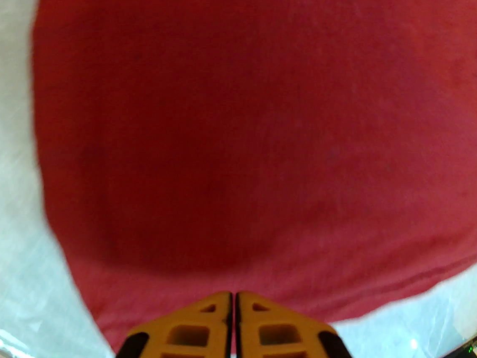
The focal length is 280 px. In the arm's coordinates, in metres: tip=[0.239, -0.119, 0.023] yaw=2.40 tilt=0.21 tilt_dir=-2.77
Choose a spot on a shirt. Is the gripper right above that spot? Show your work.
Shirt: pixel (251, 100)
Where the gripper would land: (206, 256)
Offset right in the image: about 0.015 m
Offset up in the image: about 0.062 m
Image right, in the arm's axes = (cos(yaw), sin(yaw)) = (cos(2.40), sin(2.40)) = (-0.737, 0.675)
Image up, in the arm's axes = (-sin(yaw), cos(yaw)) = (-0.675, -0.737)
Move = offset right * image right + offset up * image up = 0.015 * (-0.737, 0.675) + 0.062 * (-0.675, -0.737) = (-0.053, -0.036) m
Target = tip + move = (0.239, -0.119) + (-0.053, -0.036) = (0.186, -0.155) m
Length of the move = sqrt((-0.053)^2 + (-0.036)^2) = 0.064 m
Lined up (within 0.02 m)? 0.064 >= 0.02, so no
